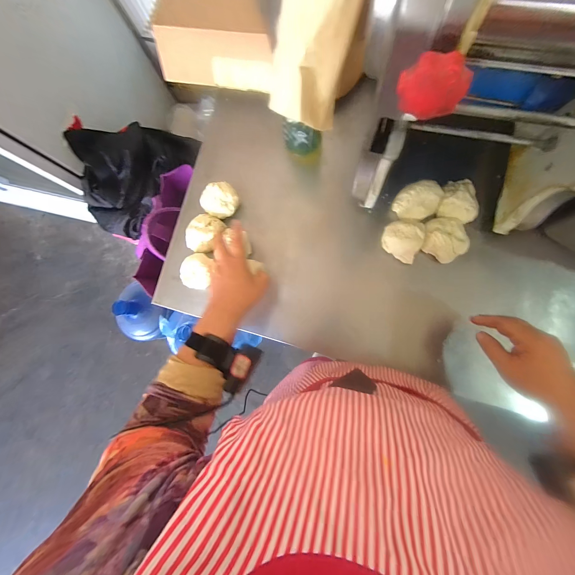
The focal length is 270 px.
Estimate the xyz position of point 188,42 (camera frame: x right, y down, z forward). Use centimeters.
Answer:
(-18.2, -45.1, 49.1)

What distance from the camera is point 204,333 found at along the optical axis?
1.216 feet

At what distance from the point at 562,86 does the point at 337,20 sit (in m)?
0.293

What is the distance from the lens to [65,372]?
4.734 feet

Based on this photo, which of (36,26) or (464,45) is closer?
(464,45)

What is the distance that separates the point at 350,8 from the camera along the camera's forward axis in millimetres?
224

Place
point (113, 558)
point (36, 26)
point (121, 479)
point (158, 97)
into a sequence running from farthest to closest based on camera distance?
point (158, 97) → point (36, 26) → point (121, 479) → point (113, 558)

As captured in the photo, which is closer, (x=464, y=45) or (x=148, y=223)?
(x=464, y=45)

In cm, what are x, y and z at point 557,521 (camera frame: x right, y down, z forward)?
(24.8, 21.5, 24.5)

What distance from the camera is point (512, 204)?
40.8cm

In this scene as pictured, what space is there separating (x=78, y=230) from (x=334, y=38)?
173.6 centimetres

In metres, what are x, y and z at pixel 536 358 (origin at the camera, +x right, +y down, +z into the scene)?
(0.279, 0.080, 0.300)

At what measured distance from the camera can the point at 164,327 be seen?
96.1cm

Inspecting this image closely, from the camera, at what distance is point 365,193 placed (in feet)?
1.439

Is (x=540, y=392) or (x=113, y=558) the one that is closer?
(x=113, y=558)

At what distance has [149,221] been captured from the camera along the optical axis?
2.000 feet

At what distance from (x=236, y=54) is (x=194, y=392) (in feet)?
1.980

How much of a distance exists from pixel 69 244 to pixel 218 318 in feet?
5.253

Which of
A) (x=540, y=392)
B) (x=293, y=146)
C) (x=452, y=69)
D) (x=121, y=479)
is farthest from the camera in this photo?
(x=293, y=146)

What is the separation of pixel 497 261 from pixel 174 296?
0.612m

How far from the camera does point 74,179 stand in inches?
32.20

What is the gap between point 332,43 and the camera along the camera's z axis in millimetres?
238

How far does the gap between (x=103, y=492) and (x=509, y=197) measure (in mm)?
613
